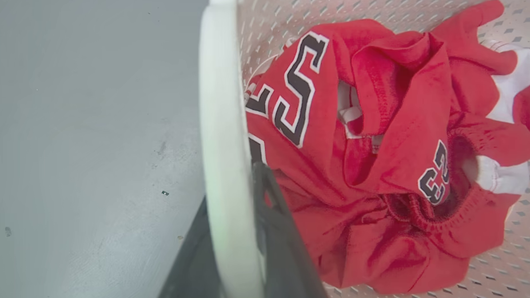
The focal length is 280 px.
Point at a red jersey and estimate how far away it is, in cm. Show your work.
Location: (372, 158)
Opposite edges: (391, 31), (427, 291)
Span in pixels = √((427 - 391)² + (291 - 31)²) = 262 px
True span ≈ 18.8 cm
Depth = focal length × true span / span in pixels = 280 × 18.8 / 262 = 20.1 cm
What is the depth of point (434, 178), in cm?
18.5
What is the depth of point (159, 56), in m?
0.242
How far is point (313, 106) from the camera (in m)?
0.169
